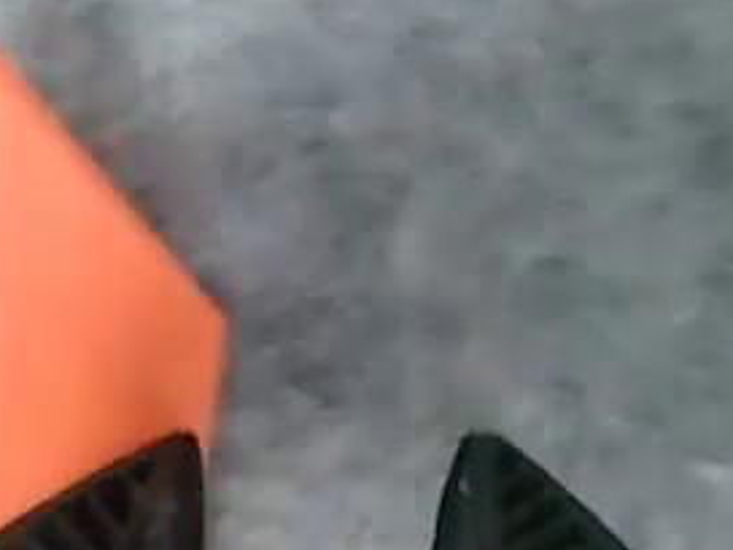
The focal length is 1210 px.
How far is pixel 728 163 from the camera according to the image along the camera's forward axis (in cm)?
12.0

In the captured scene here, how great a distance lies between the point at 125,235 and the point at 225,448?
0.086 feet

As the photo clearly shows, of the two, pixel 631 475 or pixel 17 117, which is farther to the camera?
pixel 631 475

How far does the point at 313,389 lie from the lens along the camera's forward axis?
0.125 metres

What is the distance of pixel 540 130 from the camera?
118 millimetres

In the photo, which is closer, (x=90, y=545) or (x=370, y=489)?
(x=90, y=545)

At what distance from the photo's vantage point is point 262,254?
0.392 ft

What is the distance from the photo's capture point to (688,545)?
13.4 cm

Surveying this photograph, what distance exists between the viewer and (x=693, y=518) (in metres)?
0.133

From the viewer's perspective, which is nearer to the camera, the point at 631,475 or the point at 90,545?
the point at 90,545

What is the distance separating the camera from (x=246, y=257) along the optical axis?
0.119m

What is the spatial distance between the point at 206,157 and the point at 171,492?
0.105 feet

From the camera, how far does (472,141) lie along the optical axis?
118 mm

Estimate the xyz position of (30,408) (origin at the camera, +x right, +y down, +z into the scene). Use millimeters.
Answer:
(-32, 13, 113)

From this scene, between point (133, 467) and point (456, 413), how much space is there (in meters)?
0.034

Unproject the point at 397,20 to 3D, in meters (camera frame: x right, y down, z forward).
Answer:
(0.003, -0.024, 0.113)

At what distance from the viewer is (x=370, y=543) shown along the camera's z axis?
131 mm

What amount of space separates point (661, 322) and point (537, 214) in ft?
0.057

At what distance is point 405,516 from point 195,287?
0.034 metres

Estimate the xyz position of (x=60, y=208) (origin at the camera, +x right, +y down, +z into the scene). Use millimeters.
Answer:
(-28, -6, 110)

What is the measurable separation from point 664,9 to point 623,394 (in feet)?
0.128
